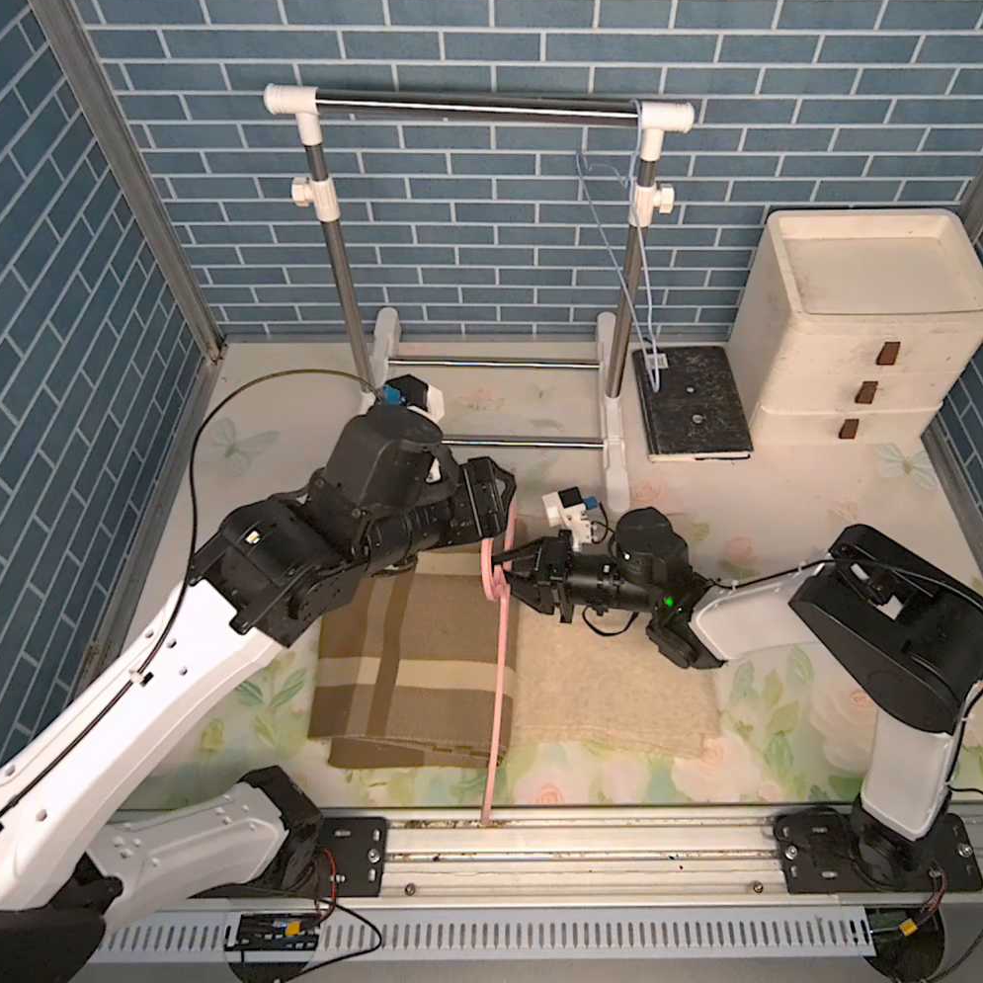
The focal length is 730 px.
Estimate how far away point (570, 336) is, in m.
1.266
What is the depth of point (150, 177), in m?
1.028
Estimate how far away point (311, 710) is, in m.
0.837
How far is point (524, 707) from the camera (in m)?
0.829
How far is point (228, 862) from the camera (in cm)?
58.5
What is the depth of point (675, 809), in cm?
79.8
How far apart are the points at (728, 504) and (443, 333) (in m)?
0.557
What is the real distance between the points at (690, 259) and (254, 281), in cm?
70.2
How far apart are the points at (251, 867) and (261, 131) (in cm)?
84.9
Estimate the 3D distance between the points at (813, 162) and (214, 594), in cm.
93.7
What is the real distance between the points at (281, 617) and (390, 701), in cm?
42.3
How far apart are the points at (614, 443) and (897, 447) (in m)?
0.435
